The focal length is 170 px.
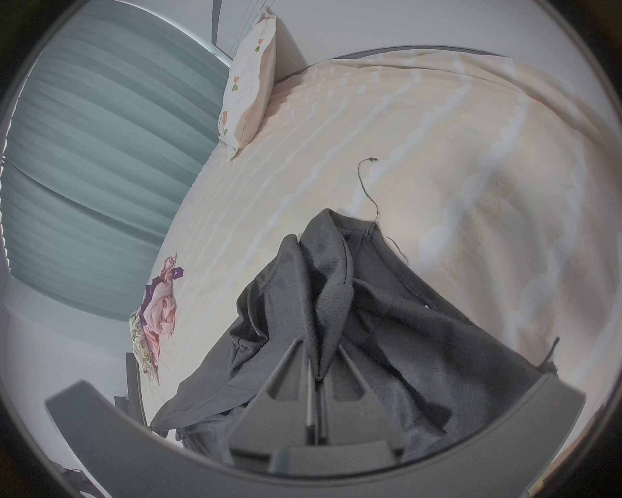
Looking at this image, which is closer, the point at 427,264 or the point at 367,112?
the point at 427,264

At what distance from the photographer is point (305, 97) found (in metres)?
0.31

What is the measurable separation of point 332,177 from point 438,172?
0.346ft

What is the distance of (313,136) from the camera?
22.9 centimetres

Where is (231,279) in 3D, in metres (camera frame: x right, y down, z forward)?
(-0.114, 0.045, 0.229)

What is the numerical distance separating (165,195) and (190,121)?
2.088 feet

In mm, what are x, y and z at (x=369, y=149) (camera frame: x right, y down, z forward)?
(64, -107, 158)

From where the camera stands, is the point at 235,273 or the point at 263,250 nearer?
the point at 263,250

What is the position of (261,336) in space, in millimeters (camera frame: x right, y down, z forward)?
(-46, 82, 145)

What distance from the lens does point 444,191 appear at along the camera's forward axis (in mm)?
102

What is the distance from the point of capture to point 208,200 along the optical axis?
45.4 cm

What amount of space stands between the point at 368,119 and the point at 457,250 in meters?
0.19

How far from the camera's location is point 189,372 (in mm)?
242

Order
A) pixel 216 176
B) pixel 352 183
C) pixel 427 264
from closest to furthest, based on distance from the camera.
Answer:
pixel 427 264
pixel 352 183
pixel 216 176

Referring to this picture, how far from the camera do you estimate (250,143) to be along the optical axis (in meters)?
0.39

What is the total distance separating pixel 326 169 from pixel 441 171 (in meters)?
0.12

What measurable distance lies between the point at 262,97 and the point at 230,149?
178 mm

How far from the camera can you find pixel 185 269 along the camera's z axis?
39.9 cm

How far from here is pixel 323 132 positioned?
0.22 metres

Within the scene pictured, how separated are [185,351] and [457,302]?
44.7 cm

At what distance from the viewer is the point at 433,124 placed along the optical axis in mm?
120

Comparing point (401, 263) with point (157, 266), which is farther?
point (157, 266)

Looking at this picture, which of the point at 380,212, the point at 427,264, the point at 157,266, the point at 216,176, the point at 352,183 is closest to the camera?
the point at 427,264
